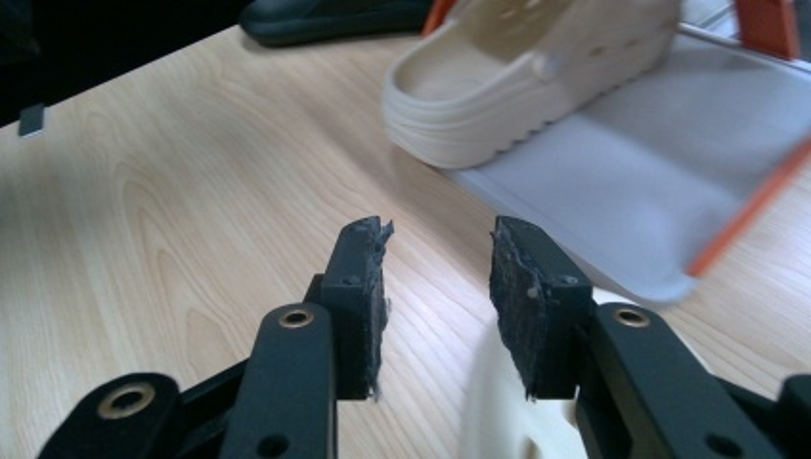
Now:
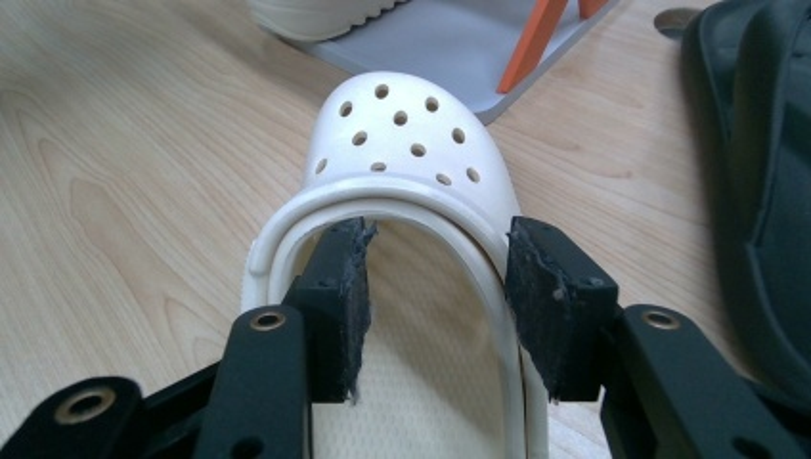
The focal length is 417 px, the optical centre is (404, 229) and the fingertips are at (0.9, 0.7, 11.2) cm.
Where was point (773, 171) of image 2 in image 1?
out of view
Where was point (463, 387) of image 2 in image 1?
out of view
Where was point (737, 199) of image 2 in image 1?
out of view
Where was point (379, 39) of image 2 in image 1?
[526, 168]
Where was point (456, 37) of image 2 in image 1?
[620, 182]
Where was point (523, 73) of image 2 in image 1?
[720, 249]
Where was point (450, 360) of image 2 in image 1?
out of view
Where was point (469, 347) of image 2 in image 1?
out of view
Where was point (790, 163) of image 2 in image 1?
out of view
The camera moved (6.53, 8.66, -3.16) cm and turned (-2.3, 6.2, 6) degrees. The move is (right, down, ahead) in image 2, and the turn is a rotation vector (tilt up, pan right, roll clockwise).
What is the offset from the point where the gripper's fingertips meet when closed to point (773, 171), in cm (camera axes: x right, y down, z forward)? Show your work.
In image 1: out of view, so can't triangulate
Estimated depth ≈ 17.7 cm
Right of the camera = (x - centre x) · depth / focal length = (773 - 404) · 17.7 / 417 = 15.7 cm
Down from the camera = (y - centre y) · depth / focal length = (171 - 229) · 17.7 / 417 = -2.5 cm
Offset = (right, down, depth) - fingertips = (15.7, -2.5, 17.7) - (0.9, 0.7, 11.2) = (14.8, -3.2, 6.5) cm
Would the fingertips close on that exact spot? no
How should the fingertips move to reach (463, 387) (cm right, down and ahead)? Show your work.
In image 1: out of view, so can't triangulate
Estimated depth ≈ 16.1 cm
Right of the camera = (x - centre x) · depth / focal length = (463 - 404) · 16.1 / 417 = 2.3 cm
Down from the camera = (y - centre y) · depth / focal length = (387 - 229) · 16.1 / 417 = 6.1 cm
Offset = (right, down, depth) - fingertips = (2.3, 6.1, 16.1) - (0.9, 0.7, 11.2) = (1.4, 5.4, 4.9) cm
Would the fingertips close on that exact spot? no
